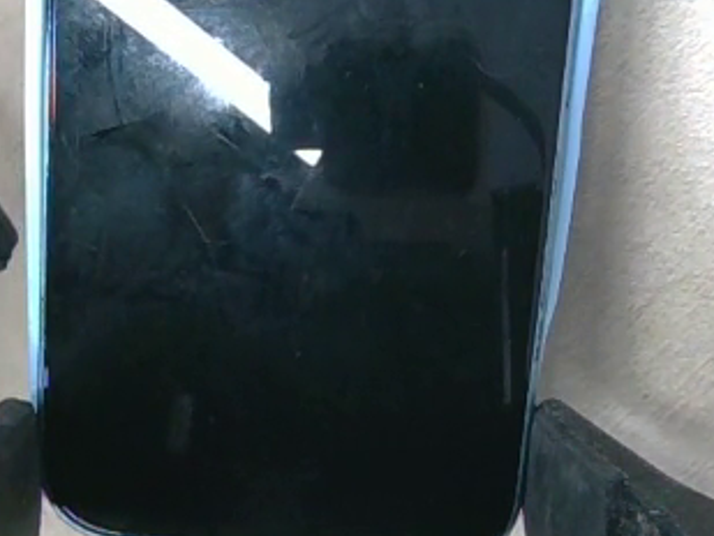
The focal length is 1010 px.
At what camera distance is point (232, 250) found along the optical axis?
13.8cm

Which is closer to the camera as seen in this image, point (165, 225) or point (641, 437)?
point (165, 225)

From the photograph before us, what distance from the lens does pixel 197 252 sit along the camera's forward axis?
139 mm

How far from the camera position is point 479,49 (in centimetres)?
13.3

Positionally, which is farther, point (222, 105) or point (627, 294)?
point (627, 294)

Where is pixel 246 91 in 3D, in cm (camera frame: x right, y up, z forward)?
(-1.5, 2.3, 13.5)

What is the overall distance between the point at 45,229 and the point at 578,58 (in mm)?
76

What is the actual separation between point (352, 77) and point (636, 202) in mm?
49

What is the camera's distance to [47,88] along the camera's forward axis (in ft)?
0.45

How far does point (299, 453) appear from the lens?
0.14 m

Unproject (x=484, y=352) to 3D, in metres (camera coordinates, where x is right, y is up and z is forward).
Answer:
(0.017, -0.012, 0.140)

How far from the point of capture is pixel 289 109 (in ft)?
0.44

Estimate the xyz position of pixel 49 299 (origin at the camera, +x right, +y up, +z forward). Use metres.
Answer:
(-0.044, -0.004, 0.141)

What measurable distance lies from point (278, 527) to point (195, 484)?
14 millimetres

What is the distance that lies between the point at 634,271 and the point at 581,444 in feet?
0.13

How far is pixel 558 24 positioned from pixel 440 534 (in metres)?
0.07

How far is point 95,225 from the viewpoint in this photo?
0.14 m

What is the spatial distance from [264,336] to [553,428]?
0.04m

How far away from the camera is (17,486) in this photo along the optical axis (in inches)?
4.92

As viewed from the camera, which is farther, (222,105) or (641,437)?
(641,437)

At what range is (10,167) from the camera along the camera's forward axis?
237 mm
